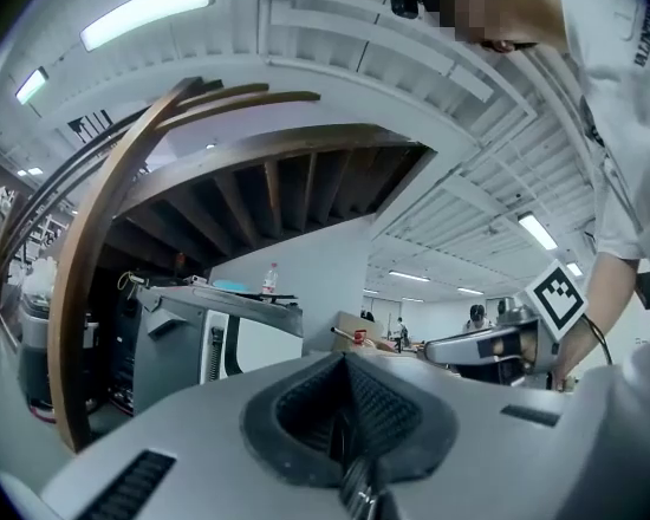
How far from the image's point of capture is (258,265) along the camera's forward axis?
6.187ft

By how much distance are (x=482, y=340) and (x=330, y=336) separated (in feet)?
6.462

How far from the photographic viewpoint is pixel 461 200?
179.8 centimetres

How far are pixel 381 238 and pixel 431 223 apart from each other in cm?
90.1

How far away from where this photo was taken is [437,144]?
105.5cm

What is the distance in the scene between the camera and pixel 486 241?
238.6 cm

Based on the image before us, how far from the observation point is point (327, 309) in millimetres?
2002

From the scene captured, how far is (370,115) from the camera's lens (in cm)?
99.9

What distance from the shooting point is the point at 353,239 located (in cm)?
224.4

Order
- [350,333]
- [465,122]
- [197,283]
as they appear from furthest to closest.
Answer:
1. [350,333]
2. [465,122]
3. [197,283]

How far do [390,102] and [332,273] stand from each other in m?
1.714

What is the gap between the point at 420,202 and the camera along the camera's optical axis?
173.4 centimetres

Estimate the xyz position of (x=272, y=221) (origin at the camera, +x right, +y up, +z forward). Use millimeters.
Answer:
(-470, 343, 1559)

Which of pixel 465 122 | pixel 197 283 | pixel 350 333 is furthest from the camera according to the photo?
pixel 350 333

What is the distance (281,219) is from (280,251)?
1.192ft

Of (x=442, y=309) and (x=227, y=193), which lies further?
(x=442, y=309)

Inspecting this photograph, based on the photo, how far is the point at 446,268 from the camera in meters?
3.744

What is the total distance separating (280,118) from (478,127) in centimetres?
135.1

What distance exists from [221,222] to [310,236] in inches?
39.39

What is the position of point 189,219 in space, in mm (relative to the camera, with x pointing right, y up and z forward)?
(-845, 256, 973)

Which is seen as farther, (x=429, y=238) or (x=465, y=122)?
(x=429, y=238)

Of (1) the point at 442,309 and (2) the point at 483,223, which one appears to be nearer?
(2) the point at 483,223

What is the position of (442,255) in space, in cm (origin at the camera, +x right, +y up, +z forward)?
(239.4, 9.8, 320.8)
